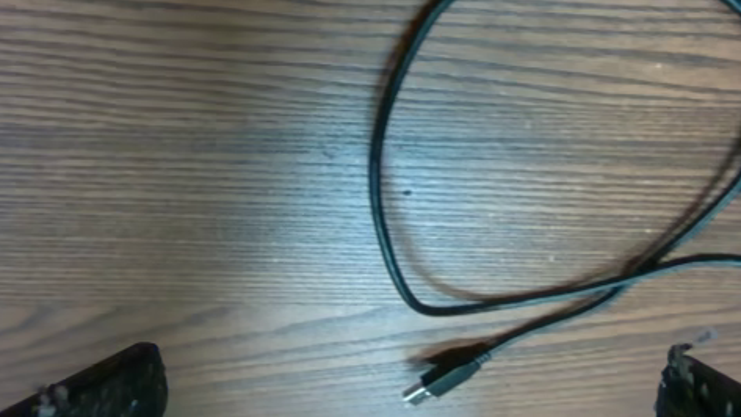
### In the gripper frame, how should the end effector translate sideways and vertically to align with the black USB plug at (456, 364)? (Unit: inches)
right: 0.8 and down: 4.8

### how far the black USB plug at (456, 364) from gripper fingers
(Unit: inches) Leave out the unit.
7.0

